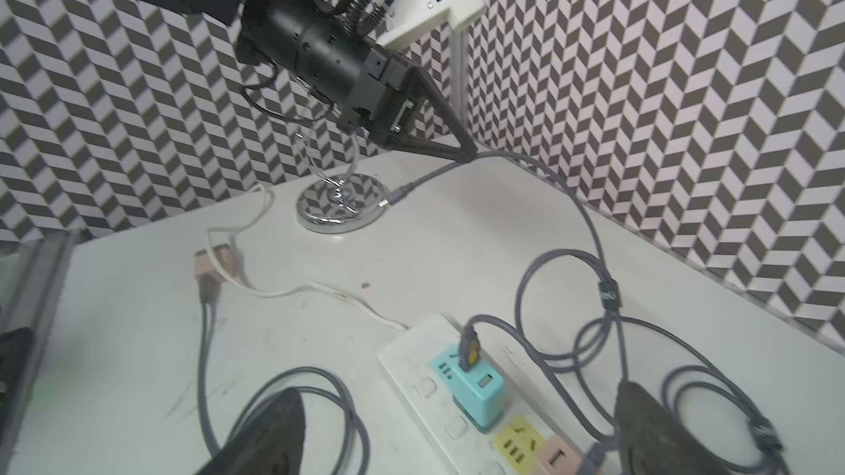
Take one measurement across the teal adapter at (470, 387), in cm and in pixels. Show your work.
Physical size ≈ 4.2 cm
Endpoints: (454, 401), (494, 368)
Size in the image = √((494 - 454)² + (401 - 368)²) = 52 px
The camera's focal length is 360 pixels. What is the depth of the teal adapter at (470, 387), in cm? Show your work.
Depth = focal length · physical size / size in the image = 360 · 4.2 / 52 = 29.1 cm
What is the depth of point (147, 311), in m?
0.436
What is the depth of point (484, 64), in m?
0.724
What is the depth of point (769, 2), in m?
0.355
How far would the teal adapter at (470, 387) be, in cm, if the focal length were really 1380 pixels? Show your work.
Depth = focal length · physical size / size in the image = 1380 · 4.2 / 52 = 111.5 cm
